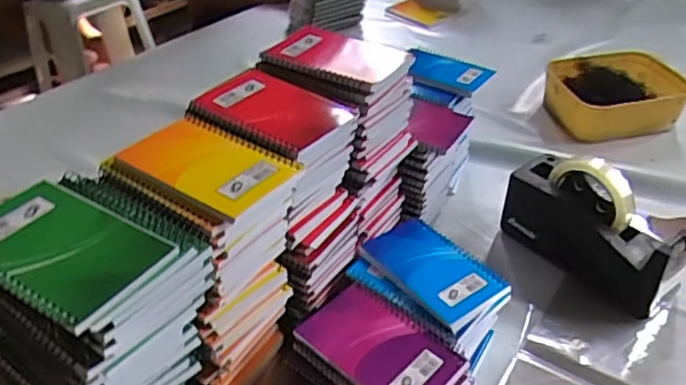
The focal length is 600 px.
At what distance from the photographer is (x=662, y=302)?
69.3 centimetres

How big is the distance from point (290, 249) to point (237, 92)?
0.502 ft

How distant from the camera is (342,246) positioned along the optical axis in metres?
0.603

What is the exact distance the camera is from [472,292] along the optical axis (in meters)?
0.573

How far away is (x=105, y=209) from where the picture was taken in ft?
1.360

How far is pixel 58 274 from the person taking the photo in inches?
14.41

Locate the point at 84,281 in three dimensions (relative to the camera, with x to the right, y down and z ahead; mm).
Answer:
(-156, 54, 363)

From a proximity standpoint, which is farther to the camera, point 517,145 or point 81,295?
point 517,145

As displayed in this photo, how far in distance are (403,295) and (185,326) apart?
0.218 meters

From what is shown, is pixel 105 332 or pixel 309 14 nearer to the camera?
pixel 105 332

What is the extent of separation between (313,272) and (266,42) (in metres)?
0.983

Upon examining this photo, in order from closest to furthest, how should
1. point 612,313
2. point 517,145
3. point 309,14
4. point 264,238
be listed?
point 264,238 → point 612,313 → point 517,145 → point 309,14

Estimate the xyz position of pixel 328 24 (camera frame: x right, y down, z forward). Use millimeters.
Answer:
(-32, -383, 1375)

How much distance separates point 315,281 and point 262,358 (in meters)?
0.092

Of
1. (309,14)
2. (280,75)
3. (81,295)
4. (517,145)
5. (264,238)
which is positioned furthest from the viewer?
(309,14)

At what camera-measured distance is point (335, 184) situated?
0.586m

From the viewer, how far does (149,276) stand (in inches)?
14.70

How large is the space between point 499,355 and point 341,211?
23.4cm

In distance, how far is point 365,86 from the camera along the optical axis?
55.8cm

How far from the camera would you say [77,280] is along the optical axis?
14.31 inches

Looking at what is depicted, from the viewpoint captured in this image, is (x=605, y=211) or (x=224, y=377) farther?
(x=605, y=211)

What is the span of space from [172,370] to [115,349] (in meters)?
0.088

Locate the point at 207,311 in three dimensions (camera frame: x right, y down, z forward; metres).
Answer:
(-0.107, 0.093, 0.474)
